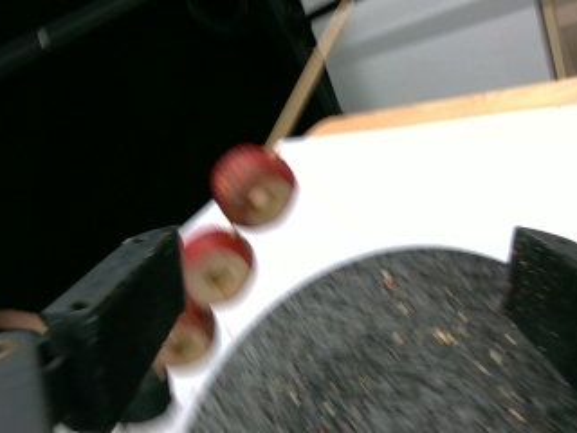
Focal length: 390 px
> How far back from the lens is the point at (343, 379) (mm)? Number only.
213
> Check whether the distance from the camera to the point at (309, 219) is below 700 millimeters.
Yes.
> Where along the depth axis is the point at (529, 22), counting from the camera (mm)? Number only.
1226
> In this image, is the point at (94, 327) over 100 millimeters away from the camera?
No.
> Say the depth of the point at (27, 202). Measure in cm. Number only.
114.2
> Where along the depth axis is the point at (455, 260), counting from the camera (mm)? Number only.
221
